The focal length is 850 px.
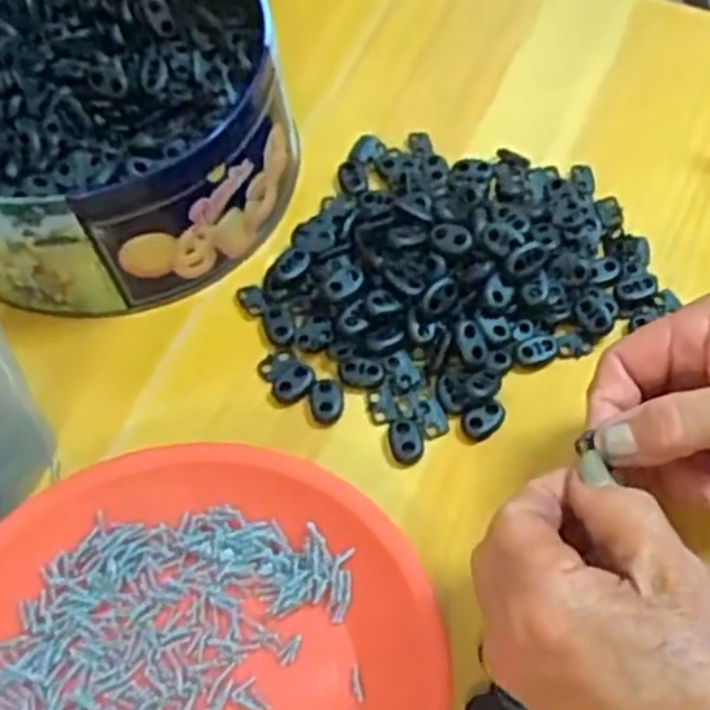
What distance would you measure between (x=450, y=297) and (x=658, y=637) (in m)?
0.208

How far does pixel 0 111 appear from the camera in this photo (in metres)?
0.466

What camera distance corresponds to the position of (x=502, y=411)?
380mm

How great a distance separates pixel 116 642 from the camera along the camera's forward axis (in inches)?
13.45

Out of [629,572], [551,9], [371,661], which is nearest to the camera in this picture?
[629,572]

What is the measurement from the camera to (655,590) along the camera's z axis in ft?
0.796

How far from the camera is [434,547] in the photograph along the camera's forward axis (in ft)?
1.158

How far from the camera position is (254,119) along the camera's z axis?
41.0cm

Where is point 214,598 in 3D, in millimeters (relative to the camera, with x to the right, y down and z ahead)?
(-56, 100, 346)

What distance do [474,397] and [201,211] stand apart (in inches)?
5.73

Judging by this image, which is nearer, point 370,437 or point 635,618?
point 635,618

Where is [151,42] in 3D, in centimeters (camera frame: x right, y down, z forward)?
(-10.0, -15.6, 49.5)

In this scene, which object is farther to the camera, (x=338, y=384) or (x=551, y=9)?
(x=551, y=9)

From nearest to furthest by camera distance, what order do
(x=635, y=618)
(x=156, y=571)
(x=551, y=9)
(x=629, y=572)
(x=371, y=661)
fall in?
1. (x=635, y=618)
2. (x=629, y=572)
3. (x=371, y=661)
4. (x=156, y=571)
5. (x=551, y=9)

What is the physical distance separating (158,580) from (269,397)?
3.79 inches

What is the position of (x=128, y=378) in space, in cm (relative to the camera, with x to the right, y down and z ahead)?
(-10.2, 1.4, 41.5)

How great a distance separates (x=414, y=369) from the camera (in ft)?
1.297

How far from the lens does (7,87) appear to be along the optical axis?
0.469 metres

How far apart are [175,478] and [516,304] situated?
0.171 m

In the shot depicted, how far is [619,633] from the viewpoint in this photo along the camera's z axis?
227 millimetres

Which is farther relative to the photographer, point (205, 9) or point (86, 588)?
point (205, 9)

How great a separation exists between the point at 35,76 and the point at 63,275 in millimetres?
122

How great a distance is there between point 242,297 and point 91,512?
0.128m
